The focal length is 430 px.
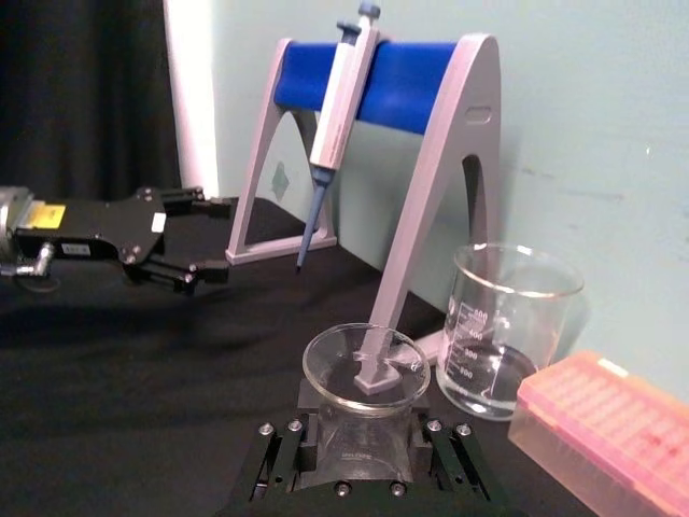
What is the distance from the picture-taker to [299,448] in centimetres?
13.3

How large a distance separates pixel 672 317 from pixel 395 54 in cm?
28.6

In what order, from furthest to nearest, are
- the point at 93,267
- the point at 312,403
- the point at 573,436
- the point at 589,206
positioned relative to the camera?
the point at 93,267 > the point at 589,206 > the point at 573,436 > the point at 312,403

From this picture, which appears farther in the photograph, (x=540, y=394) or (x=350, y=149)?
(x=350, y=149)

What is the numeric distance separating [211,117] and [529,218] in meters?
0.848

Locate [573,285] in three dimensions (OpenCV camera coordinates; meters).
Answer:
(0.168, 0.020, 0.305)

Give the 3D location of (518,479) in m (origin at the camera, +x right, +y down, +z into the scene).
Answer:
(0.121, 0.152, 0.288)

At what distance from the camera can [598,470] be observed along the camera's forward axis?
0.854 feet

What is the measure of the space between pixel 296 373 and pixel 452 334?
0.139 meters

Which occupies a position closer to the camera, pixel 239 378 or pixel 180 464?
pixel 180 464

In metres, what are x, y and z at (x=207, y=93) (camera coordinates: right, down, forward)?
(-0.313, -0.386, 0.982)

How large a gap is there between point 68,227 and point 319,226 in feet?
1.283

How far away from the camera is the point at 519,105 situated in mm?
365

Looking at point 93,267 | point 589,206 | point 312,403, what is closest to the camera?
point 312,403

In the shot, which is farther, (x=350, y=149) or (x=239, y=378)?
(x=350, y=149)

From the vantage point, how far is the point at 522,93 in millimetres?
361

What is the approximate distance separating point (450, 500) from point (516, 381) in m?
0.243

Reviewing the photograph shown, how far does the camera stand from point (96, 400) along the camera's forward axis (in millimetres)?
326

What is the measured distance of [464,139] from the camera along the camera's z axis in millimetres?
305

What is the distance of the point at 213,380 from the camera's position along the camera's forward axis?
13.98 inches

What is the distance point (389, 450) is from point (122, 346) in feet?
1.082

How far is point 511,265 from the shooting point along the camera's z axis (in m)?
0.362

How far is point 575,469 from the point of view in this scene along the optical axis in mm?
274
